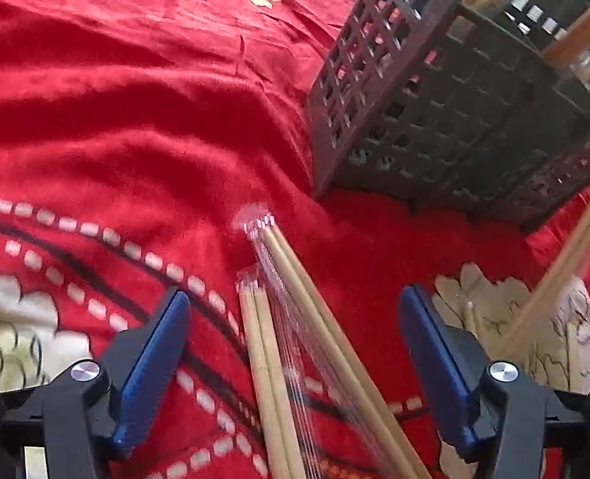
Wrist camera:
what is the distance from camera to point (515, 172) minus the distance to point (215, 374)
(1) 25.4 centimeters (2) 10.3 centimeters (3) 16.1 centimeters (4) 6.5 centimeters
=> 4
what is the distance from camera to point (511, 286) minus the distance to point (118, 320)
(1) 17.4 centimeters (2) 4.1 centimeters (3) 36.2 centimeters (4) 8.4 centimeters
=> 4
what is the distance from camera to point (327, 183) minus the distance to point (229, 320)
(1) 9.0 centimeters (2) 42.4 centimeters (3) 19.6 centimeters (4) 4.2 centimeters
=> 4
